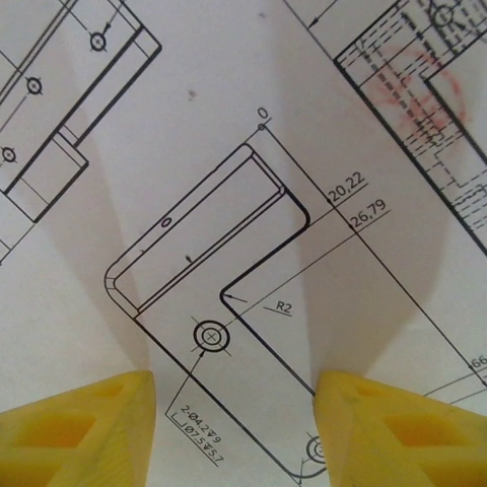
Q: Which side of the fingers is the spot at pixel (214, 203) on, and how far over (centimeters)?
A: The TCP must translate sideways to align with the spot at pixel (214, 203), by 0.5 centimeters left.
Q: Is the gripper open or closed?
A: Open
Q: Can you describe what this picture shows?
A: Two yellow gripper fingers are held over a white sheet of paper printed with black technical drawings of a mechanical part.
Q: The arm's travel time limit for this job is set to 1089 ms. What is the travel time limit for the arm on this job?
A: 1089 ms
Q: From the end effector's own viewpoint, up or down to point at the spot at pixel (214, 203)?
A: For the jaws to point directly at the spot at pixel (214, 203), the camera frame direction is up.
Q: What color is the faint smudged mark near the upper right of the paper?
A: Red
